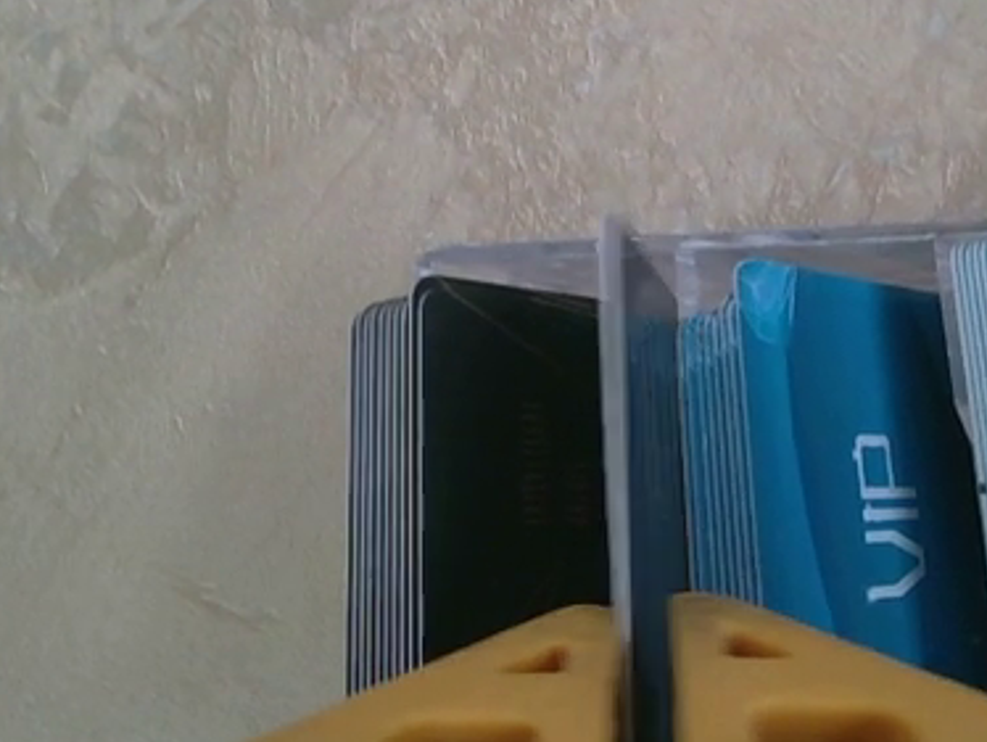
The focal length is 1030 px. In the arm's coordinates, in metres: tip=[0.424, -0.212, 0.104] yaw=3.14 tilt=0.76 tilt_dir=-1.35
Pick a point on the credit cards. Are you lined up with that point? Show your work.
Credit cards: at (853, 481)
Going straight down, the gripper lands at: (639, 640)
Offset right in the picture ~ 0.020 m
Offset up in the picture ~ 0.017 m
Picture right, in the arm's axes = (cos(yaw), sin(yaw)) = (cos(3.14), sin(3.14)) = (-1.000, 0.002)
Picture up, in the arm's axes = (-sin(yaw), cos(yaw)) = (-0.002, -1.000)
Move = offset right * picture right + offset up * picture up = 0.020 * (-1.000, 0.002) + 0.017 * (-0.002, -1.000) = (-0.020, -0.017) m
Goal = tip + move = (0.424, -0.212) + (-0.020, -0.017) = (0.404, -0.229) m
Length of the move = sqrt((-0.020)**2 + (-0.017)**2) = 0.026 m
Lined up (within 0.02 m)? 0.026 >= 0.02, so no
